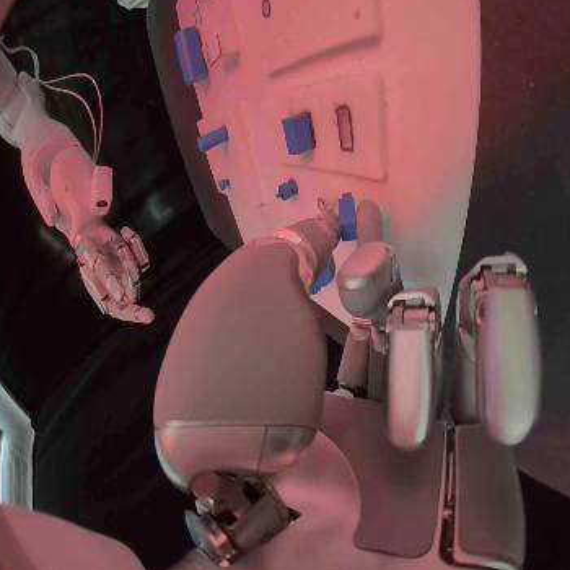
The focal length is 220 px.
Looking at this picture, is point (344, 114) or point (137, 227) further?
point (137, 227)

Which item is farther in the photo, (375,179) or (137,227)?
(137,227)

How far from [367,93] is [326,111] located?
3.3 centimetres

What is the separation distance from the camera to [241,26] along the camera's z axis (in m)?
0.149

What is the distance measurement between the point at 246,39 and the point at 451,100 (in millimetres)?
183

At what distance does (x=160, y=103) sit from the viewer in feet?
2.856

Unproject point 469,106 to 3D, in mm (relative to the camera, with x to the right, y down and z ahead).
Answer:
(83, -67, 63)

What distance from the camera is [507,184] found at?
0.064 meters

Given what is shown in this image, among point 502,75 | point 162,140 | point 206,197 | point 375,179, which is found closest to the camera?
point 502,75

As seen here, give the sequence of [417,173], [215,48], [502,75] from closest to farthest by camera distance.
1. [502,75]
2. [417,173]
3. [215,48]

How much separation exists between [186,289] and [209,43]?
93.2cm

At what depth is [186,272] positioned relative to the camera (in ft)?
3.560

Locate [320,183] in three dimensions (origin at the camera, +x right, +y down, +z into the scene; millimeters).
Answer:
(28, -69, 174)

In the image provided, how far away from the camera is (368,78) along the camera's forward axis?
92mm

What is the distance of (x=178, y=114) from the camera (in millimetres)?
432

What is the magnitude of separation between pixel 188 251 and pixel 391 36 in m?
1.331

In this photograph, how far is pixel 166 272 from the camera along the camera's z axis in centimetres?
119.2

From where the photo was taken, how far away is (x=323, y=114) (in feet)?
0.417

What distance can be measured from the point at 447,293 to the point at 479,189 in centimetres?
6.5

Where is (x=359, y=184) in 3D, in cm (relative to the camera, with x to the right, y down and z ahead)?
(5.1, -5.7, 14.2)

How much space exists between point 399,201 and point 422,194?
0.017 m

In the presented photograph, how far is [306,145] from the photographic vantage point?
0.473 feet

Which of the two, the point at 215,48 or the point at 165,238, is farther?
the point at 165,238
